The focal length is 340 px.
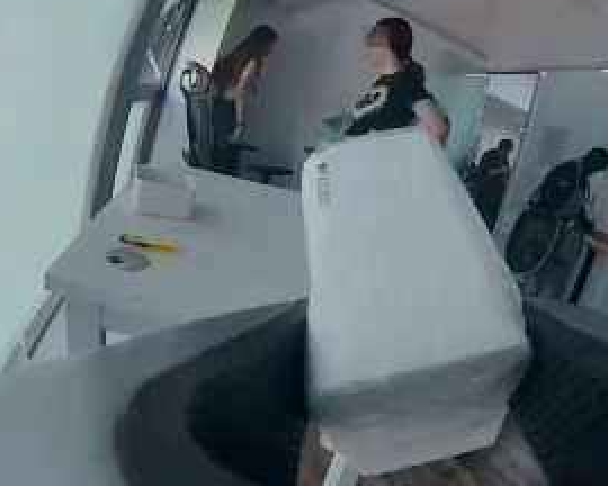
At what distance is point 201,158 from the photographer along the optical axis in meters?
1.785

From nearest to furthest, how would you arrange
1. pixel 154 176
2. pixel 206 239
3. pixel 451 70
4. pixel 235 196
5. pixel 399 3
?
pixel 206 239 < pixel 154 176 < pixel 235 196 < pixel 399 3 < pixel 451 70

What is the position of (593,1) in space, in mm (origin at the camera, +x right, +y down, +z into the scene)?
(2982, -2454, 2080)

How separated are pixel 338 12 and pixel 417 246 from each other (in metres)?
3.894

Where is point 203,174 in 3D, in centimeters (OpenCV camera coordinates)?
(-34.9, -22.2, 119.2)

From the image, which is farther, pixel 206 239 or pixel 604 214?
pixel 604 214

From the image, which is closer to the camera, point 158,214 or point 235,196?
point 158,214

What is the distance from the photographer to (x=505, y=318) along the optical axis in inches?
2.84

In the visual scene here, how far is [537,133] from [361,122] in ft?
9.289

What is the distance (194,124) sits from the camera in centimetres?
176.9

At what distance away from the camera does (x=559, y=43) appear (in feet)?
8.442

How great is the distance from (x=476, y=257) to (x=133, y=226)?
0.685 m

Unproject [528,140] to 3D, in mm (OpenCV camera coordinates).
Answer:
(2474, -1052, 3115)

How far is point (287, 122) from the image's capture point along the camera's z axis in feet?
11.396

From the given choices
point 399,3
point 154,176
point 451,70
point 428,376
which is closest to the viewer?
point 428,376

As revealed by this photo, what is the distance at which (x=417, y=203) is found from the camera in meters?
0.099

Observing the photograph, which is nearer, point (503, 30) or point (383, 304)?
point (383, 304)

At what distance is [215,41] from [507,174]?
3364mm

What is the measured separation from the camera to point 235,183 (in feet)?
3.923

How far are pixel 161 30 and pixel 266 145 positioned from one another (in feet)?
5.330

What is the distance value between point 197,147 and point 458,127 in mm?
3520

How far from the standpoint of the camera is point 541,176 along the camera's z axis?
9.728ft

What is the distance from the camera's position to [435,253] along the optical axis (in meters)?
0.089
